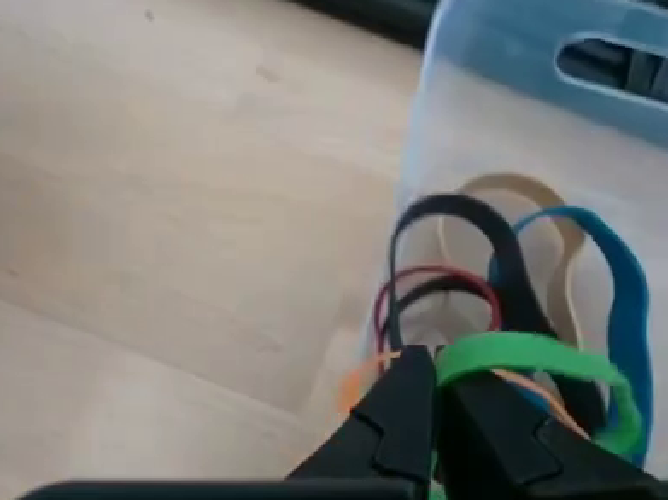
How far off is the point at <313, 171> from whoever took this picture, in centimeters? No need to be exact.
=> Around 21 cm
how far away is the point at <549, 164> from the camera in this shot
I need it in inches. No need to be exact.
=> Around 9 in
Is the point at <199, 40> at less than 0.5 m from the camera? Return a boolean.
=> True
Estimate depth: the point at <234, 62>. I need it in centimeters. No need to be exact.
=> Around 23 cm
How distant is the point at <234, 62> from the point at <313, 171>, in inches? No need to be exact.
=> Around 2 in
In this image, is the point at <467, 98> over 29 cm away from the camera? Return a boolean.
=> False
